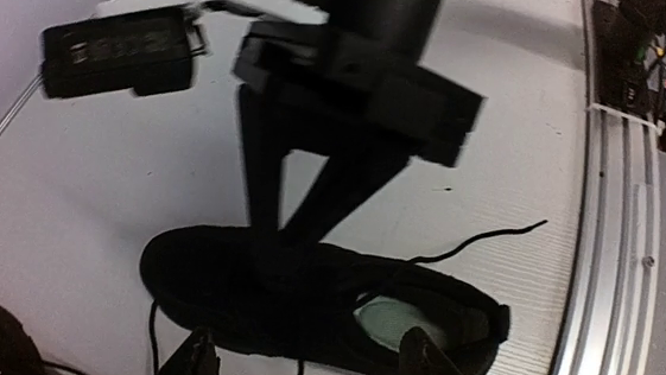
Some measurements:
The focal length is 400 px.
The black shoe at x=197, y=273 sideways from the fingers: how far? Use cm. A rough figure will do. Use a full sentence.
To be in line with the black shoe at x=197, y=273, the fingertips should slide 8cm left.
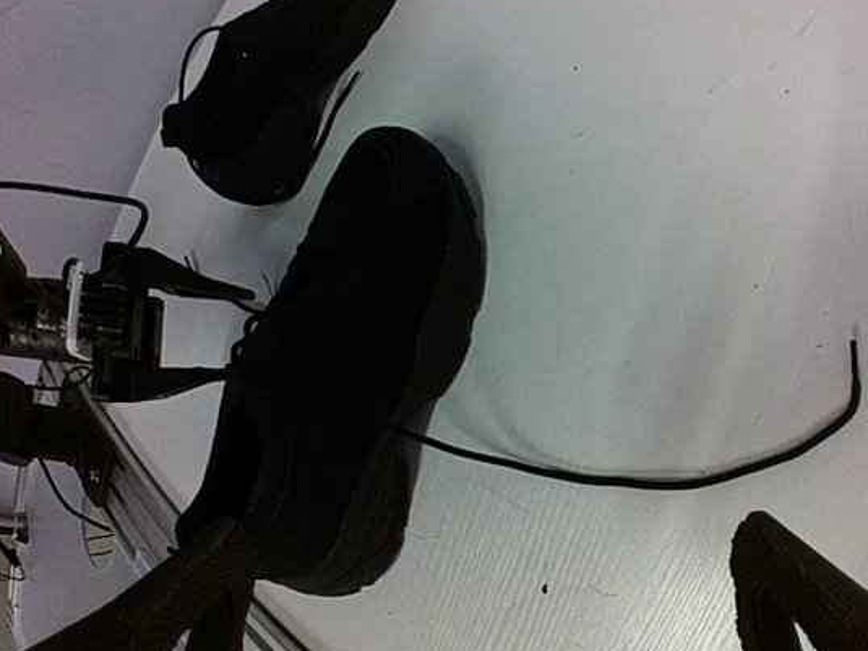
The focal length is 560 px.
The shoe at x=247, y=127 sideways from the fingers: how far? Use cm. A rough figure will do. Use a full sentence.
To be in line with the shoe at x=247, y=127, the fingertips should slide 19cm left.
